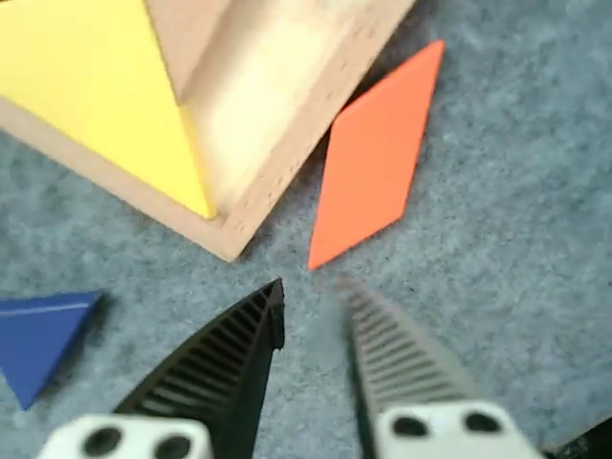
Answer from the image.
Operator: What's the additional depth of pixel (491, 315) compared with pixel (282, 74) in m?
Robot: 0.029 m.
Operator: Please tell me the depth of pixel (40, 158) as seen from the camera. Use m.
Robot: Close to 0.138 m.
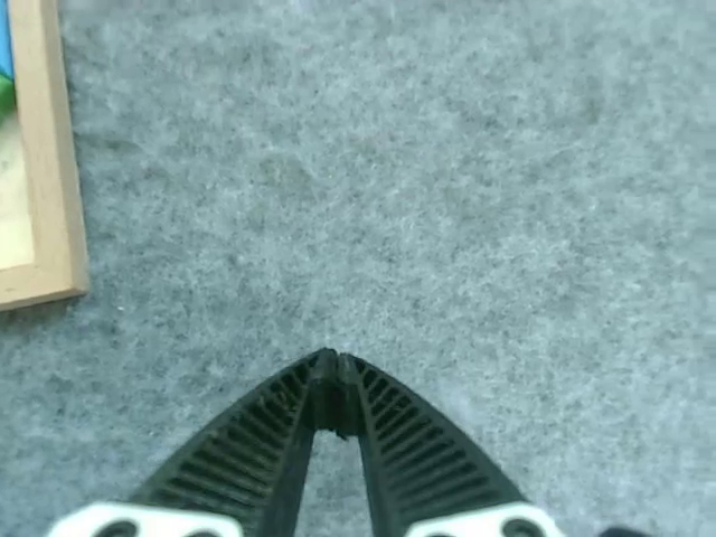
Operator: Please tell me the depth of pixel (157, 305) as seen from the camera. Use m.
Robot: Close to 0.137 m.
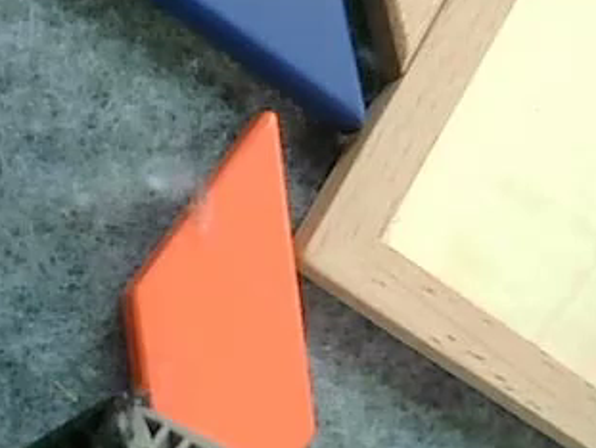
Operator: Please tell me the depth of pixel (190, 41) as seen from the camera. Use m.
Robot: Close to 0.130 m.
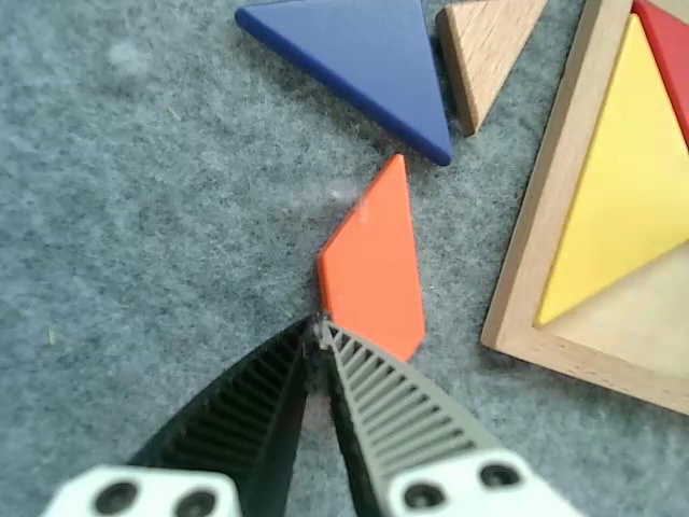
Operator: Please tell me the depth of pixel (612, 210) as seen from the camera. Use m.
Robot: Close to 0.138 m.
